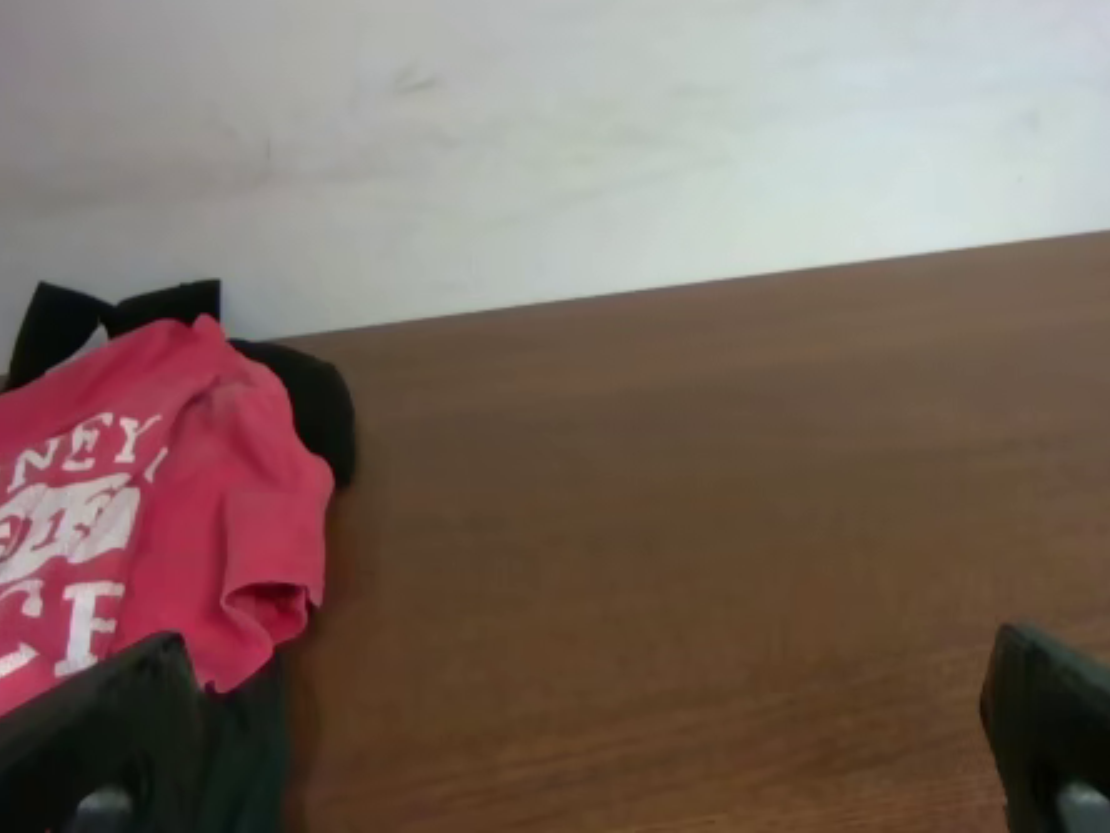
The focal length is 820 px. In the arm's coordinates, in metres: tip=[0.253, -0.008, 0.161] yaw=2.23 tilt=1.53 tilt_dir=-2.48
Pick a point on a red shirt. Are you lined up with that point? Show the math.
Red shirt: pixel (21, 556)
Spot straight below the gripper: below the image
Gap right in the image ≈ -0.254 m
Gap up in the image ≈ 0.197 m
Image right, in the arm's axes = (cos(yaw), sin(yaw)) = (cos(2.23), sin(2.23)) = (-0.612, 0.790)
Image up, in the arm's axes = (-sin(yaw), cos(yaw)) = (-0.790, -0.612)
Move = gap right · image right + gap up · image up = -0.254 · (-0.612, 0.790) + 0.197 · (-0.790, -0.612) = (0.000, -0.321) m
Target = tip + move = (0.253, -0.008) + (0.000, -0.321) = (0.253, -0.329) m
Distance to move = √(0.000² + (-0.321)²) = 0.321 m
Lined up (within 0.02 m)? 0.321 ≥ 0.02, so no
